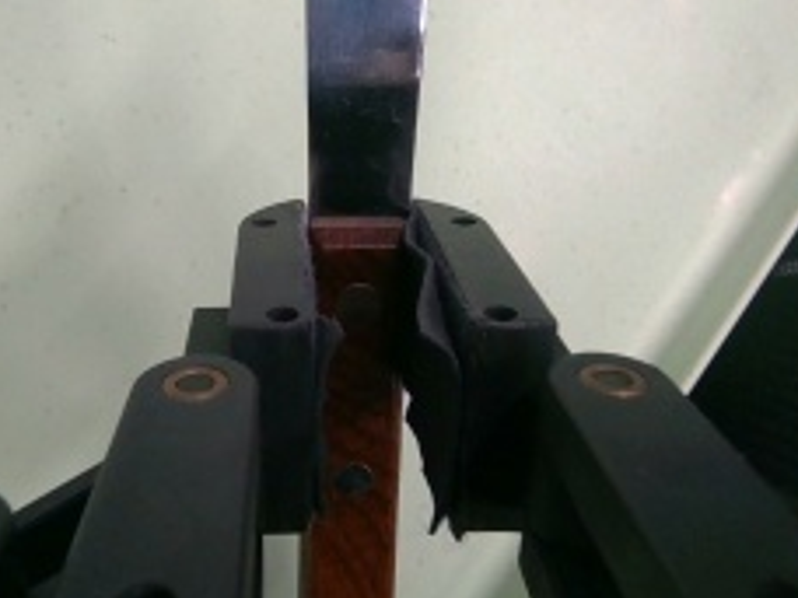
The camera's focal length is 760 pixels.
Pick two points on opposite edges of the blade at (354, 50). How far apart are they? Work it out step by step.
Actual size ≈ 1.3 cm
Opposite edges: (309, 50), (421, 50)
Size in the image = 421 - 309 = 112 px
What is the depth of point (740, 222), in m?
0.199
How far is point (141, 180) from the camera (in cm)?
14.3
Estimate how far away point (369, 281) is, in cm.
9.8
